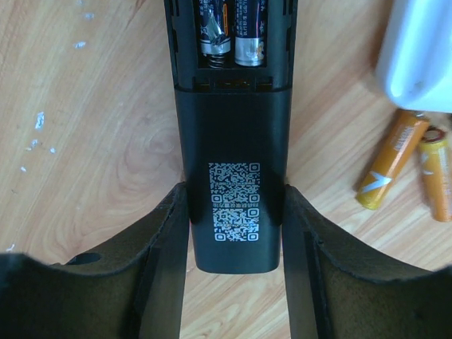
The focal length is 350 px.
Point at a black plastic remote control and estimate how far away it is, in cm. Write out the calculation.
Location: (231, 132)
Endpoints: (177, 115), (290, 115)
Apparent size = 290 - 177 = 113 px
Actual size ≈ 3.8 cm
Distance from the camera = focal length · actual size / apparent size = 350 · 3.8 / 113 = 11.8 cm
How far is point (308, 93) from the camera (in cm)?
12.9
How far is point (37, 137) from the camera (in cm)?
14.0
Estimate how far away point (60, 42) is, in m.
0.121
